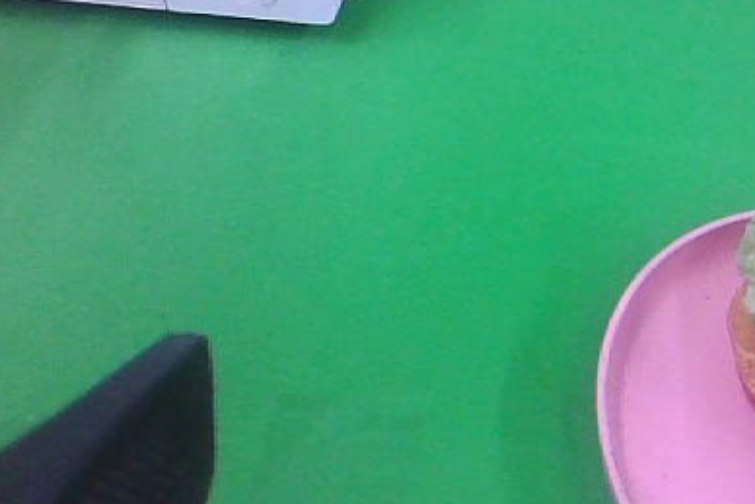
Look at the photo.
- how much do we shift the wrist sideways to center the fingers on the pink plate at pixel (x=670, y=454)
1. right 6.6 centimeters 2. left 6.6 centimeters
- 1
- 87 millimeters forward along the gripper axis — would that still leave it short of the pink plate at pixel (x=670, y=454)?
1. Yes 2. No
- 1
